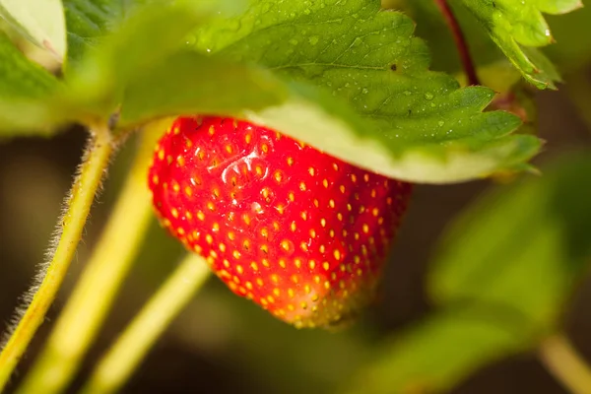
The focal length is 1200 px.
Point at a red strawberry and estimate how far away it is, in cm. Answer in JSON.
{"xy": [277, 216], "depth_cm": 13.0}
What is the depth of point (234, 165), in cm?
12.8
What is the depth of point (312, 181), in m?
0.13
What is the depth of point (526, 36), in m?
0.12
